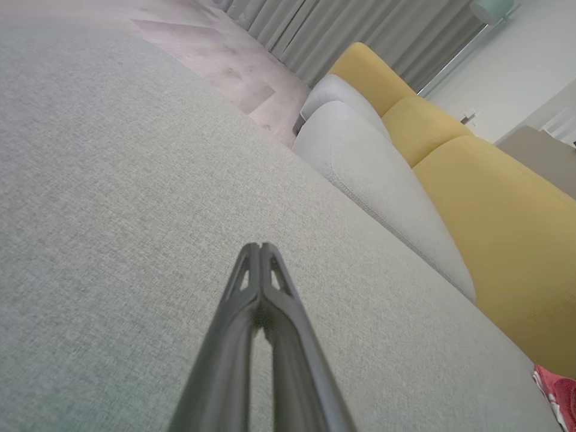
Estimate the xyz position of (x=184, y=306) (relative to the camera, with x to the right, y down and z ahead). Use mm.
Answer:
(-57, 50, 155)

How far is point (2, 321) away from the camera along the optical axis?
0.101 meters

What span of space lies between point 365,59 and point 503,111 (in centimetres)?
115.3

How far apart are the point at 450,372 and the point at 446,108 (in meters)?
2.757

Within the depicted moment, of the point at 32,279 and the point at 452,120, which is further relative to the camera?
the point at 452,120

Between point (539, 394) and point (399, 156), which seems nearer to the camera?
point (539, 394)

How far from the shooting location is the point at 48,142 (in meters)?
0.163

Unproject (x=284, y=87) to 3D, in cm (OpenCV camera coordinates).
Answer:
(-3.3, -111.4, 257.9)

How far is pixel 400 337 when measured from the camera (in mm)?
269

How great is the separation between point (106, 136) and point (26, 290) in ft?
0.409

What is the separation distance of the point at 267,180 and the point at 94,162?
0.534 ft

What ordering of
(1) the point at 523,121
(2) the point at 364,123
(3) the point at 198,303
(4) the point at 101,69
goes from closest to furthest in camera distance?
1. (3) the point at 198,303
2. (4) the point at 101,69
3. (2) the point at 364,123
4. (1) the point at 523,121

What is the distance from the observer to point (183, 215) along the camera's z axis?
0.194 m

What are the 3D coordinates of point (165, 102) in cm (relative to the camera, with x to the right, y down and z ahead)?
(-12.2, -11.4, 28.4)

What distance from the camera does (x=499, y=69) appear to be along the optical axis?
227.6cm

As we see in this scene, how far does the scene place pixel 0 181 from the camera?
0.131 metres

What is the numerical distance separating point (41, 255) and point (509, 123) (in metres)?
2.228

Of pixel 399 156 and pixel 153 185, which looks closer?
pixel 153 185

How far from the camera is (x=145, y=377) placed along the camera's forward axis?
0.123 metres

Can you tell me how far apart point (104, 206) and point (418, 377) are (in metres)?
0.275

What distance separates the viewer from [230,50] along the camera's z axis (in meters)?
2.222

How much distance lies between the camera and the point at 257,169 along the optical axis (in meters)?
0.306

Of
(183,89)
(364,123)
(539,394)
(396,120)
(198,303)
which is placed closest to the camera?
(198,303)
